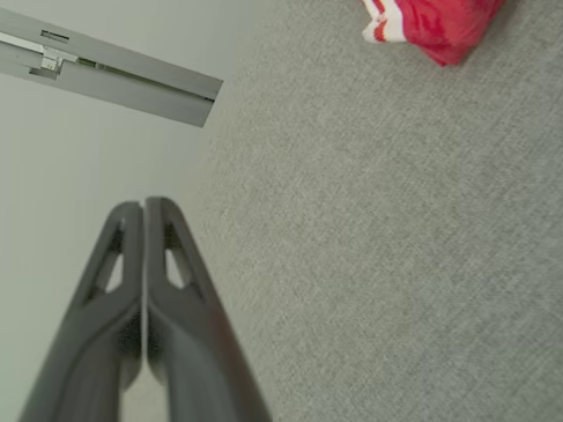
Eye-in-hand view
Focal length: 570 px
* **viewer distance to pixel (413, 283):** 0.224 meters
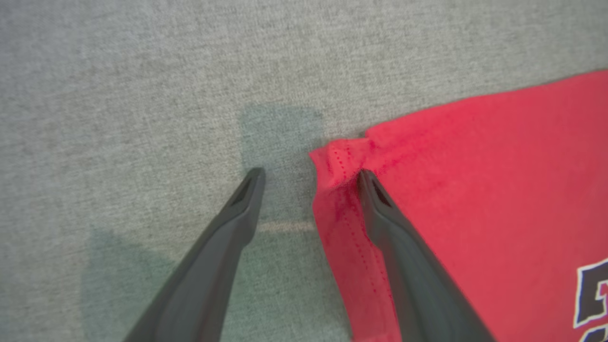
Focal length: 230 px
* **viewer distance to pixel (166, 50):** 0.090 meters
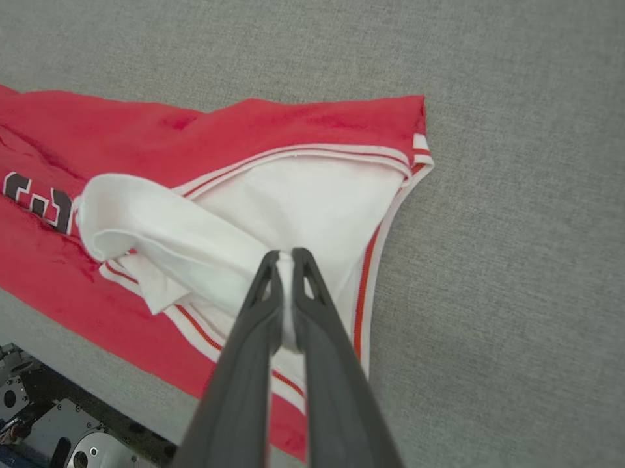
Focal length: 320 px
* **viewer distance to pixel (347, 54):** 0.198 meters
